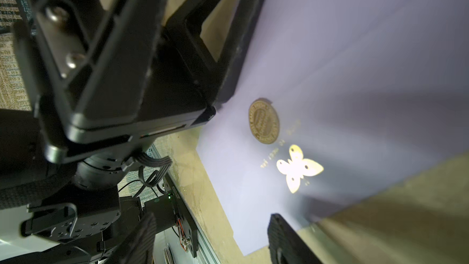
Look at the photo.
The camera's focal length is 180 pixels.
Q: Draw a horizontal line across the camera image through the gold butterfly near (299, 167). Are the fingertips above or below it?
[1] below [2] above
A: 1
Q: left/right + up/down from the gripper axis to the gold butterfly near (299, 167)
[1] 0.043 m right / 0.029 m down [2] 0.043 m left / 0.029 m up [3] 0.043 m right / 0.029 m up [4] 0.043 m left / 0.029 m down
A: 3
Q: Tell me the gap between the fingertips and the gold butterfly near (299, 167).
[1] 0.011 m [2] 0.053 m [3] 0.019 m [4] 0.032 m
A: 2
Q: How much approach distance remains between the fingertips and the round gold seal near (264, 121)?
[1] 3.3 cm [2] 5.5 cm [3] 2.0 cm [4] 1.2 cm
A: 1
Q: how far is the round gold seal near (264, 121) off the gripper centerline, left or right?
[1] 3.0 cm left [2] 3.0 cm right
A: 2
